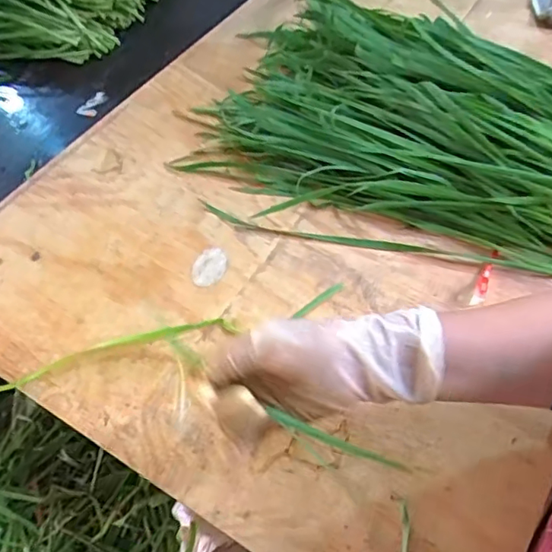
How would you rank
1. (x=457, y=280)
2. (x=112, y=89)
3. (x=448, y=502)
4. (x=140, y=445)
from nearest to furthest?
1. (x=448, y=502)
2. (x=140, y=445)
3. (x=457, y=280)
4. (x=112, y=89)

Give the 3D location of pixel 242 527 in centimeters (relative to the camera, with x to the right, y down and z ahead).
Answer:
(-2.5, 18.5, 39.7)

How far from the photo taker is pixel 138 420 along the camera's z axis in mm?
456

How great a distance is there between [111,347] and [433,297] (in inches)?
11.72

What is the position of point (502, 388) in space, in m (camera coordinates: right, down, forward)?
(0.153, 0.076, 0.353)

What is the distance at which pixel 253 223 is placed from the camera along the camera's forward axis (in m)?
0.568

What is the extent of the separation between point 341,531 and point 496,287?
260mm

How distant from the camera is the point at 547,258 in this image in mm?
503

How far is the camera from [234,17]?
80.5cm

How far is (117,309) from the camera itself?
1.724ft

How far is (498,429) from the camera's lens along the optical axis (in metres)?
0.418

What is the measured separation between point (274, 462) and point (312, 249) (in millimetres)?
215

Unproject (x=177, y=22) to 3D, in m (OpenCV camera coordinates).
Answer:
(-0.157, -0.410, 0.916)

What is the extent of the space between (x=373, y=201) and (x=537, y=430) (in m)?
0.265

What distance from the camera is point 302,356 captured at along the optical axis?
12.94 inches

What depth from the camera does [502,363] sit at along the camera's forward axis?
1.131ft

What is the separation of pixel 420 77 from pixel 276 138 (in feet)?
0.553

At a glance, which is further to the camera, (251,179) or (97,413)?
(251,179)

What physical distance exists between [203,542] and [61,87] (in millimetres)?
620

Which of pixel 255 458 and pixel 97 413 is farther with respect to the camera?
pixel 97 413

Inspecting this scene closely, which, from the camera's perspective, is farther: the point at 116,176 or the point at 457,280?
the point at 116,176

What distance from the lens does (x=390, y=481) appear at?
40.1 centimetres

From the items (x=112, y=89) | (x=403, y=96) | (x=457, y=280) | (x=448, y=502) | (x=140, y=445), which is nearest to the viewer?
(x=448, y=502)
